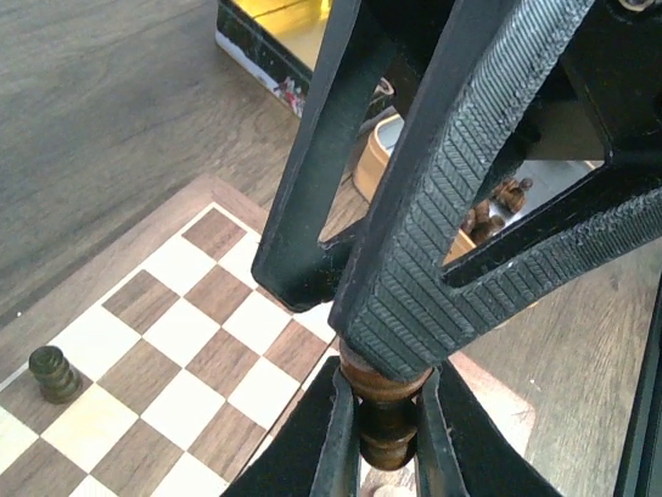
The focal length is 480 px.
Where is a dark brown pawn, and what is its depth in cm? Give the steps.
Position in the image: (59, 380)
Edges: (40, 385), (68, 363)
Apparent size = √((68 - 40)² + (385 - 363)²) = 36 px
Real size ≈ 1.6 cm
Depth = focal length · real size / apparent size = 480 · 1.6 / 36 = 21.3 cm
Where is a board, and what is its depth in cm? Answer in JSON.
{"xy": [194, 363], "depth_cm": 26.6}
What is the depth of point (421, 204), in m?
0.064
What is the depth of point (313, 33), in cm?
50.7
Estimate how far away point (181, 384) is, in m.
0.258
